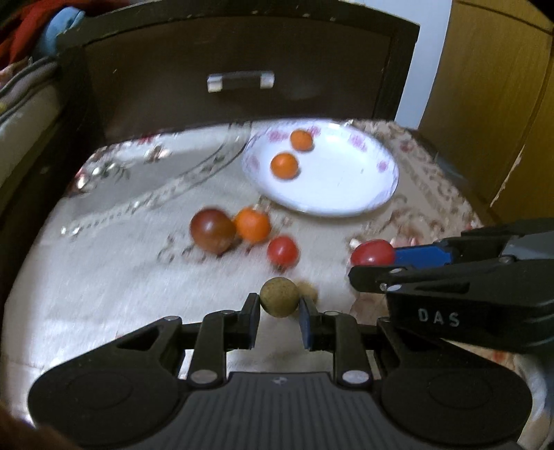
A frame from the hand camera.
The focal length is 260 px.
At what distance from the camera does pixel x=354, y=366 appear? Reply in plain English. Close to 2.6 inches.
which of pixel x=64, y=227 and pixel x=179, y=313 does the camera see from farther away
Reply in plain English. Pixel x=64, y=227, by depth.
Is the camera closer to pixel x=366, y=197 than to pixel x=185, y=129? yes
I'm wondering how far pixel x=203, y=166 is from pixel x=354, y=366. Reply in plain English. It comes to 12.0 inches.
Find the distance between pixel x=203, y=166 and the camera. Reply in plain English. Approximately 12.4 inches.
